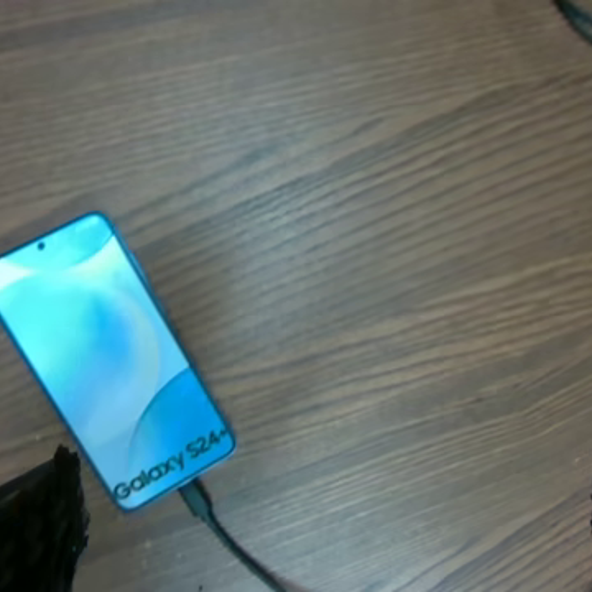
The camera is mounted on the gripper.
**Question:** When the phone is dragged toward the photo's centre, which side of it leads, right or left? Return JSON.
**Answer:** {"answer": "right"}

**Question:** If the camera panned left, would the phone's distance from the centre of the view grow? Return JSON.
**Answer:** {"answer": "no"}

